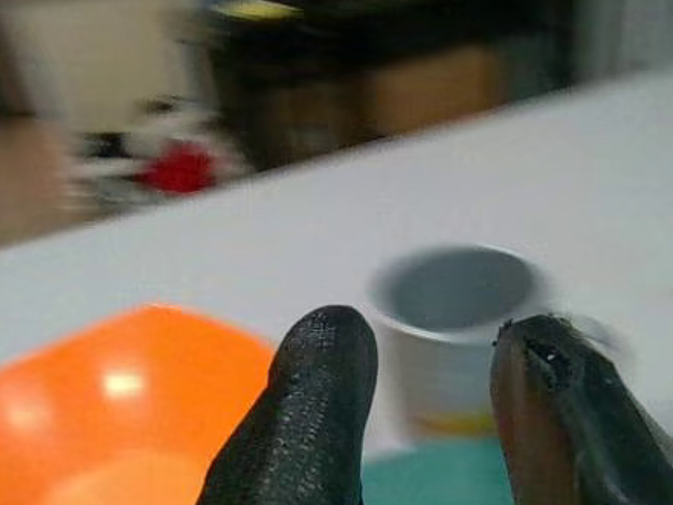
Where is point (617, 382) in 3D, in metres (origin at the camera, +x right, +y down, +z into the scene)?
(0.032, 0.015, 0.069)

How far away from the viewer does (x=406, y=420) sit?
27.1 centimetres

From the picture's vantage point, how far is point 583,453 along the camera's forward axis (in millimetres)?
63

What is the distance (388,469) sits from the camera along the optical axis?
0.222 meters

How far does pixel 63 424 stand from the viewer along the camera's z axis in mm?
304

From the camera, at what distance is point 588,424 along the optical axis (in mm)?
64

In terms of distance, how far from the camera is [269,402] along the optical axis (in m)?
0.069

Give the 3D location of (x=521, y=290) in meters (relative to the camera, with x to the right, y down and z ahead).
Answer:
(0.079, 0.017, 0.261)

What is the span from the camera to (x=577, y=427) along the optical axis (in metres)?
0.065

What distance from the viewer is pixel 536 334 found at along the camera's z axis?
0.079 metres

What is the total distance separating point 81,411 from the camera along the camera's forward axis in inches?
12.13

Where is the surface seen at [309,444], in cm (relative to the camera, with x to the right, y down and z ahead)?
(-0.3, 2.0, 6.2)
